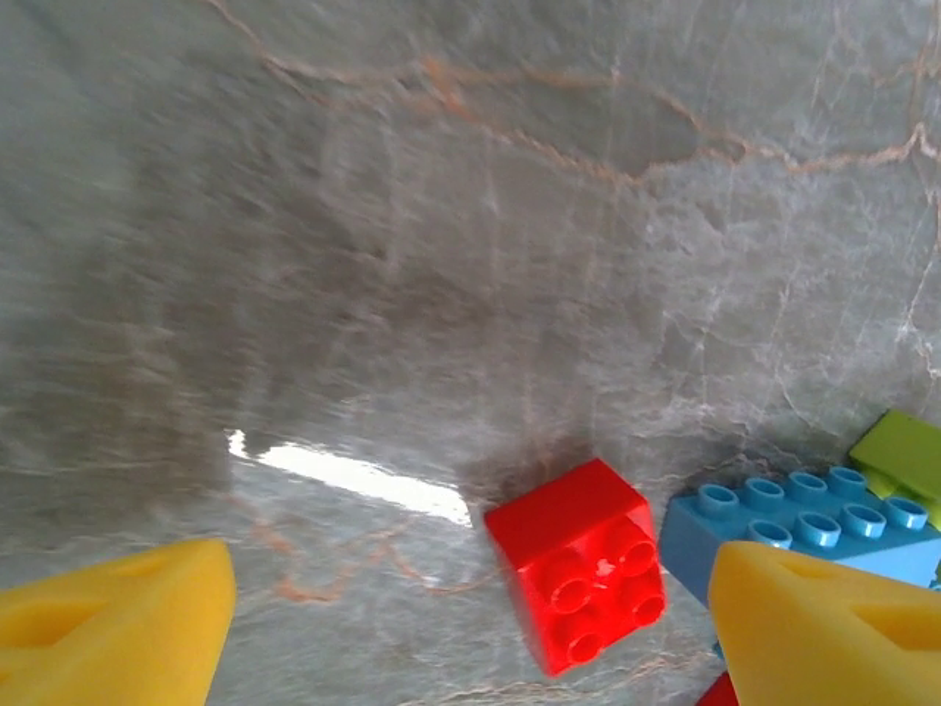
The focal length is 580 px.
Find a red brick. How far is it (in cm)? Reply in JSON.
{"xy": [575, 581], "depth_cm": 11.8}
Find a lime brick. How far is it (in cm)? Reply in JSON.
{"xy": [899, 449], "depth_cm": 16.5}
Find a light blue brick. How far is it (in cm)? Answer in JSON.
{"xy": [802, 527], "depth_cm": 13.6}
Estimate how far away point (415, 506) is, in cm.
12.3
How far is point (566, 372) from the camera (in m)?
0.126
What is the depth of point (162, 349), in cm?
9.6
